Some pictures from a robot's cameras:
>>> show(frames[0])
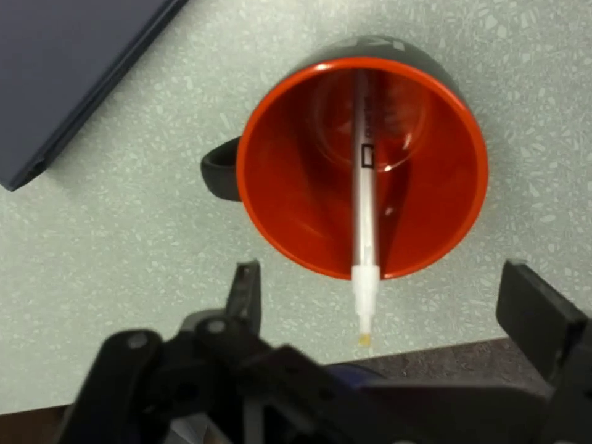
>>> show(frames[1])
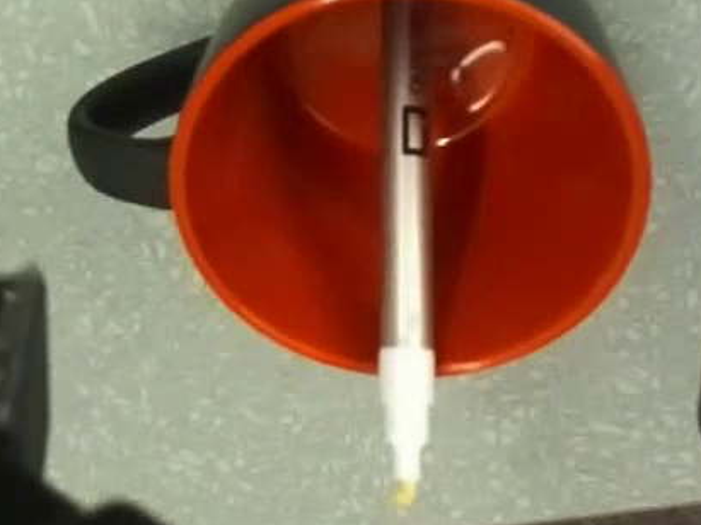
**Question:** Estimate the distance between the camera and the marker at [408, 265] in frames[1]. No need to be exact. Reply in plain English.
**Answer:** Around 26 centimetres.

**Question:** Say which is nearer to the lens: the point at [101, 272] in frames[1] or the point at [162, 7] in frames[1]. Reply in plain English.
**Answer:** The point at [162, 7] in frames[1], by the look of it.

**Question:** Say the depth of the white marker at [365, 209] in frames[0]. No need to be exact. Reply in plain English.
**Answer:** Roughly 18 centimetres from the viewpoint.

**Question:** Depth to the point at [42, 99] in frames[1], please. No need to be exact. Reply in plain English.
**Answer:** It's roughly 33 centimetres from the lens.

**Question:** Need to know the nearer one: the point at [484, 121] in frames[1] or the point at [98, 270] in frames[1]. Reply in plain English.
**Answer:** The closer one is the point at [484, 121] in frames[1].

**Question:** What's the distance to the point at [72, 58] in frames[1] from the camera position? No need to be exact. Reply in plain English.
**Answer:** Depth: 33 centimetres.

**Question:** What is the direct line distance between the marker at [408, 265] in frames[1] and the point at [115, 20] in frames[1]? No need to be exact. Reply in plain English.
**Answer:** Just about 11 centimetres.

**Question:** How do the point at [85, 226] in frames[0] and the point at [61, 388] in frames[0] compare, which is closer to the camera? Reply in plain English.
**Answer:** The point at [85, 226] in frames[0] is nearer the lens.

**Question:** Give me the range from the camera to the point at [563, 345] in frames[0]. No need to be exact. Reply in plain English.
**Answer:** About 12 centimetres from the camera.

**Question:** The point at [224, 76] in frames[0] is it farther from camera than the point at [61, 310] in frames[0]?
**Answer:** No.

